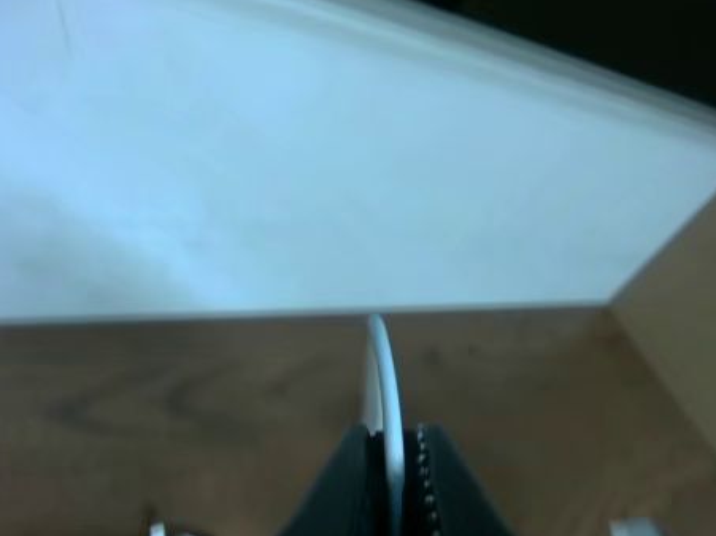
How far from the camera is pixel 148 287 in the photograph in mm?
553

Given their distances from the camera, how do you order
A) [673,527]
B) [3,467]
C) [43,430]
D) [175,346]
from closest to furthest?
[3,467]
[43,430]
[175,346]
[673,527]

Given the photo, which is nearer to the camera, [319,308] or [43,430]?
[43,430]

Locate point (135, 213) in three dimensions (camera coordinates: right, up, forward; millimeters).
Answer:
(-198, 49, 477)

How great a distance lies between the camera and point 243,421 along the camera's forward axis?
1.765 ft

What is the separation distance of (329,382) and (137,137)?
335 mm

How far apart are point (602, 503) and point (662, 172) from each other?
18.18 inches

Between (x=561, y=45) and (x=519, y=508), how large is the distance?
1.691ft

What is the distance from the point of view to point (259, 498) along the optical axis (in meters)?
0.492

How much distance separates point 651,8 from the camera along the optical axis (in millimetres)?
511

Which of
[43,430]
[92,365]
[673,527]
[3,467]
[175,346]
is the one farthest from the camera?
[673,527]

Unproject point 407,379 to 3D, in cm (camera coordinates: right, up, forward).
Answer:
(6.4, -14.3, 65.6)

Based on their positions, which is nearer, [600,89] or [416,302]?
[600,89]

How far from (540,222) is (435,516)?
2.261 feet

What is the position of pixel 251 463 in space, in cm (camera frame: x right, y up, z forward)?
(-10.3, -19.2, 51.2)

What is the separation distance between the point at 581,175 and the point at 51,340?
0.631 meters

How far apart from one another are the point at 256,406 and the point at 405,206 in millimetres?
272

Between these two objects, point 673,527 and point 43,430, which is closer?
point 43,430

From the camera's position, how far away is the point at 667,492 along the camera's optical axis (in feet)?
2.268

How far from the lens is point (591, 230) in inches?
29.88

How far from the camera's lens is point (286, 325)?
25.33 inches

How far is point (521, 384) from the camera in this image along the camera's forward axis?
728 millimetres

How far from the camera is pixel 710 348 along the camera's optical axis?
2.636 feet
